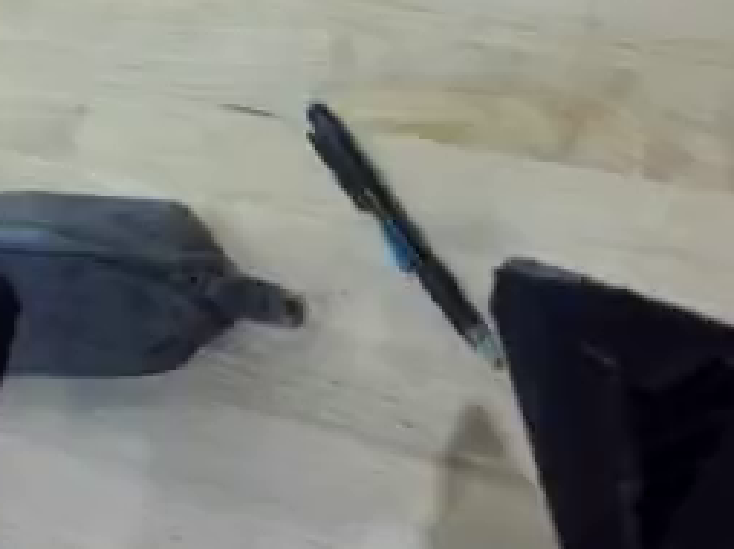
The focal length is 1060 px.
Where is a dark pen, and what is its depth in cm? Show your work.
Location: (333, 145)
Edge pixels: (310, 111), (495, 366)
Apparent size = √((495 - 310)² + (366 - 111)²) = 315 px
True size ≈ 14.3 cm
Distance = focal length × true size / apparent size = 1060 × 14.3 / 315 = 48.1 cm
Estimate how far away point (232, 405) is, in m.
0.48
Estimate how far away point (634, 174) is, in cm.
43.7
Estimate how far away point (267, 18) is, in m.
0.52
